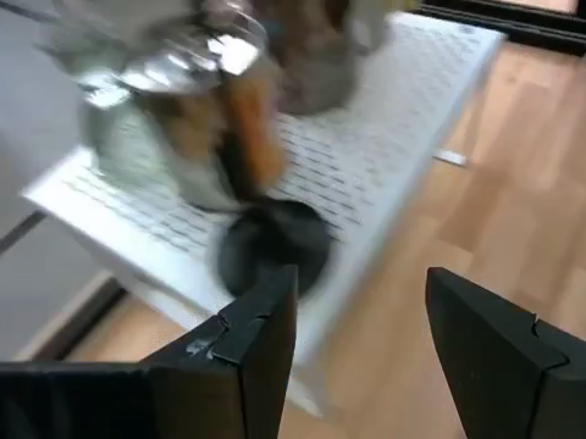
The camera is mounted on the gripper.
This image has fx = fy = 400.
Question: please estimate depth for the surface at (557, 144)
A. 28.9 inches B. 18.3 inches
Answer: B

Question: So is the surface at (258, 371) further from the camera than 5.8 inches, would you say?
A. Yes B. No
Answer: B

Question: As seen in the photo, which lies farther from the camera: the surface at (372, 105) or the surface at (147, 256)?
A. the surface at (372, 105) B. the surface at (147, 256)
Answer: A

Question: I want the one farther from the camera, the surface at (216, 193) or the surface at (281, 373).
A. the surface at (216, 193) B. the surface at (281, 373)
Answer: A

